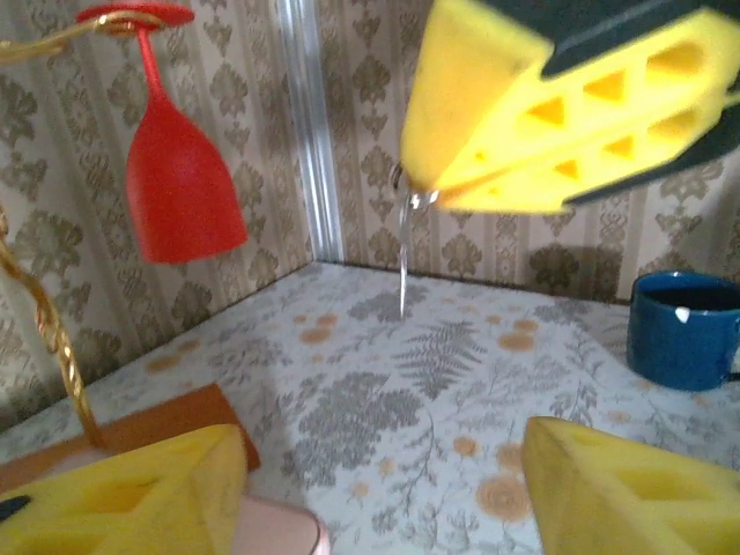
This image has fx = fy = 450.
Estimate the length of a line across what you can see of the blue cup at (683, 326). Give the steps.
Real size ≈ 11.4 cm
Endpoints: (683, 272), (683, 390)
Size in pixels = 390 − 272 = 118 px
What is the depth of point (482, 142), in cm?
8.9
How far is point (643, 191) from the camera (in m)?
0.553
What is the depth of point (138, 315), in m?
0.560
